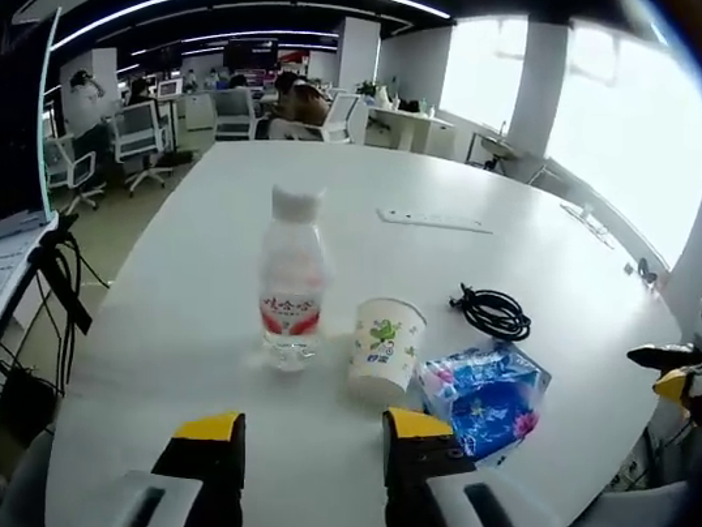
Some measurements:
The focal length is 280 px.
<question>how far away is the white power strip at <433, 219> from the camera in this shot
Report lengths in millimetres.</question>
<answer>I'd say 529 millimetres.</answer>
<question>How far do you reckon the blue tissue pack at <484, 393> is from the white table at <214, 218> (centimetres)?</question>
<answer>Straight line: 48.0 centimetres.</answer>
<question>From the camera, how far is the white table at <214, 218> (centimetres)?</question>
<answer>46.1 centimetres.</answer>
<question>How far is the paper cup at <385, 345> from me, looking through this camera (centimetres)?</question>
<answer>It's 22.6 centimetres away.</answer>
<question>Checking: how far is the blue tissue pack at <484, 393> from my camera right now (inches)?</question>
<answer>Approximately 8.3 inches.</answer>
